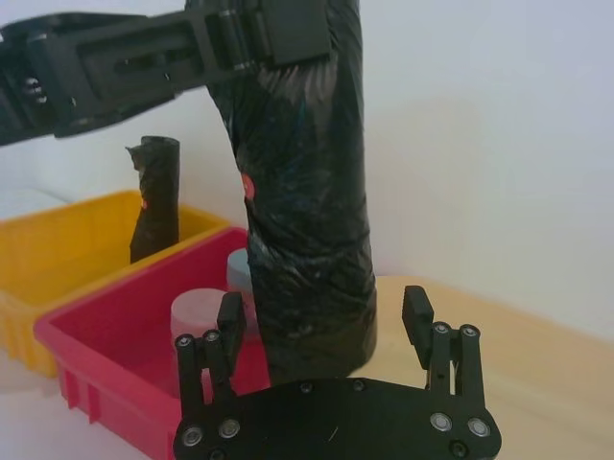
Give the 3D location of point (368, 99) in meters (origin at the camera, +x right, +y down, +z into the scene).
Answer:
(0.060, -0.121, 0.347)

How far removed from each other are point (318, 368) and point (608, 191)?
0.273 meters

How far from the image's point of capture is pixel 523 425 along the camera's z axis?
1.022 ft

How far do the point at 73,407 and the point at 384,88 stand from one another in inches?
14.26

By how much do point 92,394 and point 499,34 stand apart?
1.264 feet

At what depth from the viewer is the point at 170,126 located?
1.533 feet

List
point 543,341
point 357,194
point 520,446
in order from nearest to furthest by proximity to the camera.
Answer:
point 357,194 < point 520,446 < point 543,341

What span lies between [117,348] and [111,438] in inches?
3.14

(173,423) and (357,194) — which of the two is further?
(173,423)

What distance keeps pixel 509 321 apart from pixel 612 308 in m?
0.079

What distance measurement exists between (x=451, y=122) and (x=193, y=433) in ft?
0.993

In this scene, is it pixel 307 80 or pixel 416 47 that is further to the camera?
pixel 416 47

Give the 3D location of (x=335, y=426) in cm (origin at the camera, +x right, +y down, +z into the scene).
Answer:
(0.9, 5.4, 10.2)

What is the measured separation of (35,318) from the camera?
0.875ft

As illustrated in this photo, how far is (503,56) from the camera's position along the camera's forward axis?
10.96 inches

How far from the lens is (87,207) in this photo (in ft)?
1.500

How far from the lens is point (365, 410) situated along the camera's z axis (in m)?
0.107

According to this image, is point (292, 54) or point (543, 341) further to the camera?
point (543, 341)

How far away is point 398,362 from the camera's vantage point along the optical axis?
0.363 metres

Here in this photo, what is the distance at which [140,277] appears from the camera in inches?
12.91

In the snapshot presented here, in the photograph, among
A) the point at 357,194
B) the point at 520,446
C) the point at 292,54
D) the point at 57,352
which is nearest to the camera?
the point at 292,54

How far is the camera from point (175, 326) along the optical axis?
27.0 centimetres

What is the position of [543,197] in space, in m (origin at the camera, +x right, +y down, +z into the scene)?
(0.196, -0.027, 0.307)
